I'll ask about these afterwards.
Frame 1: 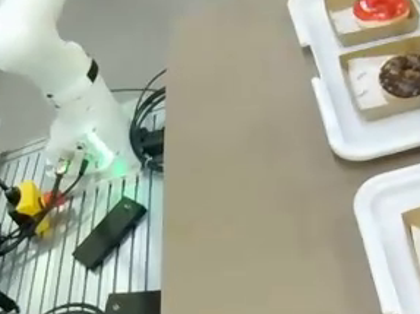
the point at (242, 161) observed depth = 29.2 inches
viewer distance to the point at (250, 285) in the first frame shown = 23.5 inches
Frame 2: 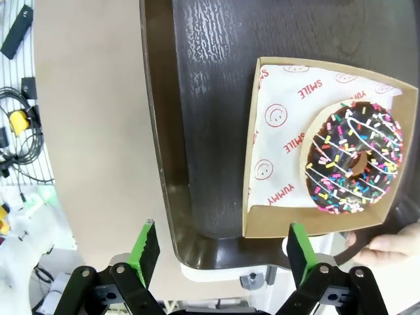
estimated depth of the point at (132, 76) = 14.3 inches
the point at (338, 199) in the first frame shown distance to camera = 25.1 inches
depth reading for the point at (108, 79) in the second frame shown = 14.2 inches
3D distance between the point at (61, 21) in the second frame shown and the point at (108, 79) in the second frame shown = 6.2 inches
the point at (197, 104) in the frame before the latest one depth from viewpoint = 34.3 inches
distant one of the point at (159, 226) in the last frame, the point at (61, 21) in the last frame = the point at (159, 226) in the last frame
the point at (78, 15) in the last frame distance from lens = 12.3 inches
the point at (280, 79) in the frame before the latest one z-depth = 33.1 inches
